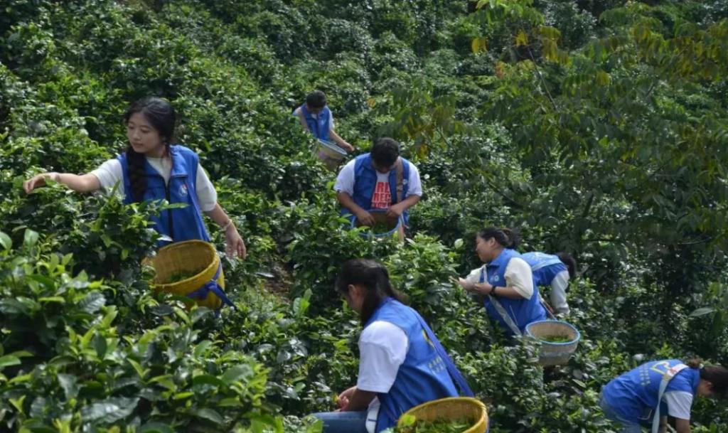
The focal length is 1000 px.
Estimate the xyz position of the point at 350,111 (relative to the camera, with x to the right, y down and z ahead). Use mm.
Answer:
(-205, -1559, 14844)

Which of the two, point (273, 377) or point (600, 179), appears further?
point (600, 179)

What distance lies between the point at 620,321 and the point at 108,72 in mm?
5761

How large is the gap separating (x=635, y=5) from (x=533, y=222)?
7.18ft

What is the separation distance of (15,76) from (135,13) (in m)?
5.45

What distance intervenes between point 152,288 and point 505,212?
5431 mm

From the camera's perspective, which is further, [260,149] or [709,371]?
[260,149]

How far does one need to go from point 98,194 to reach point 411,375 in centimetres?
177

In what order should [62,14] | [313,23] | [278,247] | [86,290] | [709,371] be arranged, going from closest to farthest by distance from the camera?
[86,290], [709,371], [278,247], [62,14], [313,23]

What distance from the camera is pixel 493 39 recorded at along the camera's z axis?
2083 cm

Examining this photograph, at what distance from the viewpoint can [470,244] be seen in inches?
360

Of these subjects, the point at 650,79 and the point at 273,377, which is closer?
the point at 273,377

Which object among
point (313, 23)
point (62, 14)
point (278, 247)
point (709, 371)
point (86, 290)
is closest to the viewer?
point (86, 290)

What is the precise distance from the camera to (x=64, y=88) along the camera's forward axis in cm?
879

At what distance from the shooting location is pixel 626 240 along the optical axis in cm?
911

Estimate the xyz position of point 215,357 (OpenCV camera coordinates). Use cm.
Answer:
(-61, 58, 411)

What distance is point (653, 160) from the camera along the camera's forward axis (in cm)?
865

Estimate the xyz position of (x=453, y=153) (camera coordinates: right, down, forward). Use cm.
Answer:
(86, -61, 969)

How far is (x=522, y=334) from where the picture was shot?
684cm

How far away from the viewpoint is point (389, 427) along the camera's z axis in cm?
454

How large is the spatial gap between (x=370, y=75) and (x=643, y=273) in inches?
327

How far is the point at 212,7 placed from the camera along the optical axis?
16.4 m

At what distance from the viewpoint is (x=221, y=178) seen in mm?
8523
